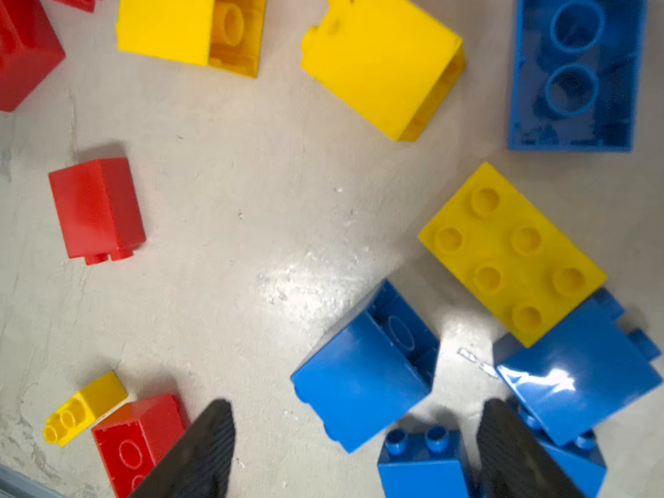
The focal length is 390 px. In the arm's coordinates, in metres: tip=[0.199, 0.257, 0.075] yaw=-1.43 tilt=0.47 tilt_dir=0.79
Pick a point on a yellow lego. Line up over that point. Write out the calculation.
Yellow lego: at (380, 53)
Where the gripper would land: (388, 365)
Offset right in the picture ≈ -0.003 m
Offset up in the picture ≈ 0.089 m
Picture right, in the arm's axes = (cos(yaw), sin(yaw)) = (cos(-1.43), sin(-1.43)) = (0.140, -0.990)
Picture up, in the arm's axes = (-sin(yaw), cos(yaw)) = (0.990, 0.140)
Move = offset right * picture right + offset up * picture up = -0.003 * (0.140, -0.990) + 0.089 * (0.990, 0.140) = (0.088, 0.015) m
Goal = tip + move = (0.199, 0.257) + (0.088, 0.015) = (0.287, 0.272) m
Distance to move = sqrt(0.088^2 + 0.015^2) = 0.089 m
Lined up already (within 0.02 m)? 0.089 >= 0.02, so no
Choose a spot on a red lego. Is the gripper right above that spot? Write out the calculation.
Red lego: at (3, 34)
Where the gripper would land: (388, 365)
Offset right in the picture ≈ -0.174 m
Offset up in the picture ≈ 0.111 m
Picture right, in the arm's axes = (cos(yaw), sin(yaw)) = (cos(-1.43), sin(-1.43)) = (0.140, -0.990)
Picture up, in the arm's axes = (-sin(yaw), cos(yaw)) = (0.990, 0.140)
Move = offset right * picture right + offset up * picture up = -0.174 * (0.140, -0.990) + 0.111 * (0.990, 0.140) = (0.086, 0.188) m
Goal = tip + move = (0.199, 0.257) + (0.086, 0.188) = (0.285, 0.445) m
Distance to move = sqrt(0.086^2 + 0.188^2) = 0.207 m
Lined up (within 0.02 m)? 0.207 >= 0.02, so no
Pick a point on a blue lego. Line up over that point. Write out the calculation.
Blue lego: at (579, 34)
Where the gripper would land: (388, 365)
Offset right in the picture ≈ 0.053 m
Offset up in the picture ≈ 0.096 m
Picture right, in the arm's axes = (cos(yaw), sin(yaw)) = (cos(-1.43), sin(-1.43)) = (0.140, -0.990)
Picture up, in the arm's axes = (-sin(yaw), cos(yaw)) = (0.990, 0.140)
Move = offset right * picture right + offset up * picture up = 0.053 * (0.140, -0.990) + 0.096 * (0.990, 0.140) = (0.102, -0.039) m
Goal = tip + move = (0.199, 0.257) + (0.102, -0.039) = (0.301, 0.218) m
Distance to move = sqrt(0.102^2 + (-0.039)^2) = 0.109 m
Lined up already (within 0.02 m)? 0.109 >= 0.02, so no
